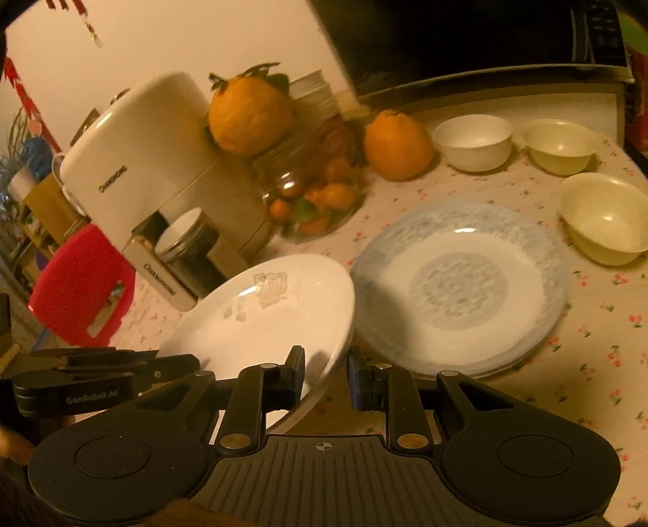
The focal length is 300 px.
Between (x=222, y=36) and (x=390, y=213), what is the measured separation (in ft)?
1.612

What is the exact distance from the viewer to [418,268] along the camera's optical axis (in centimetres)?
25.6

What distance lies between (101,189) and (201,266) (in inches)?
6.73

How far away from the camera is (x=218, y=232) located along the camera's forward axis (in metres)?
0.309

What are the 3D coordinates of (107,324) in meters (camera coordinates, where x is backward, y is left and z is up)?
(-0.596, 0.531, -0.108)

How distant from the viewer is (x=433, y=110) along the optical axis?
37.7cm

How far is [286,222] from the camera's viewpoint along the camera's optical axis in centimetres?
38.0

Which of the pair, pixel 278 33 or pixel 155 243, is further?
pixel 278 33

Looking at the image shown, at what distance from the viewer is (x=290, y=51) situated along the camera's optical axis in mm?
419

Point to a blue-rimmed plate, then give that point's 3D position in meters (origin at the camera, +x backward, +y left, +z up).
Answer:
(462, 284), at (-0.229, -0.112, -0.004)

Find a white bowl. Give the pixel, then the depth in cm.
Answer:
(474, 139), 34.9 cm

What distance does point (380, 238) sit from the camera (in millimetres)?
269

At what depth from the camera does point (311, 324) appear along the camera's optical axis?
17.2cm

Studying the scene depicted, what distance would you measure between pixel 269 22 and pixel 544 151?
487 mm

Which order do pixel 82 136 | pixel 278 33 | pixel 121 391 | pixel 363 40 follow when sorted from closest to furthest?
pixel 121 391 < pixel 82 136 < pixel 363 40 < pixel 278 33

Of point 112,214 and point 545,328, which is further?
point 112,214

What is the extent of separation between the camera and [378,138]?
0.350 meters

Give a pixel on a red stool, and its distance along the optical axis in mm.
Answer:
[82, 284], 549 mm

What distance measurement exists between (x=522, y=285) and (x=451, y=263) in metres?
0.067

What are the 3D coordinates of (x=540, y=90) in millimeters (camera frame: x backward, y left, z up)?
(-292, -314, 276)
